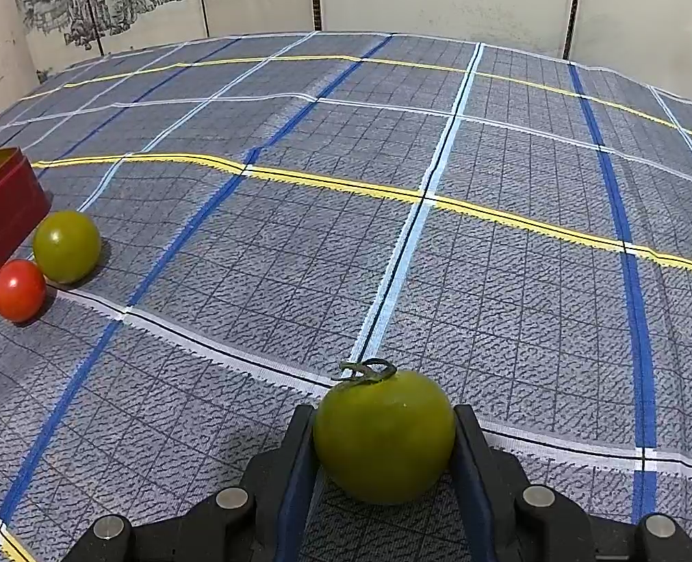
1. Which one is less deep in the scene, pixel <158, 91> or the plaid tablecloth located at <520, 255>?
the plaid tablecloth located at <520, 255>
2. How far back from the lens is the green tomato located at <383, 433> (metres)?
~0.093 metres
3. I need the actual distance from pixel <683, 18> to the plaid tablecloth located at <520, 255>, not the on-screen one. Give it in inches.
~28.2 inches
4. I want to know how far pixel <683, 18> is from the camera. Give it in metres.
~0.437 metres
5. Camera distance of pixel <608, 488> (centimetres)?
~10.0 centimetres
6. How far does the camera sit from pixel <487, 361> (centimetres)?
~13.7 centimetres
